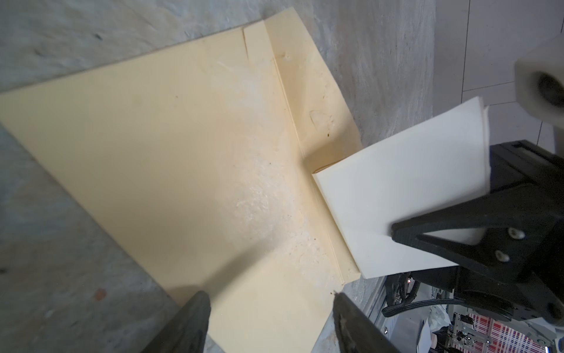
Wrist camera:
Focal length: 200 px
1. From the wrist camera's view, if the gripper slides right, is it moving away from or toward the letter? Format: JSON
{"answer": "toward"}
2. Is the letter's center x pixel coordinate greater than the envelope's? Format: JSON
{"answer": "yes"}
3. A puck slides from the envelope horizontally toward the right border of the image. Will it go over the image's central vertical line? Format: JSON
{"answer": "yes"}
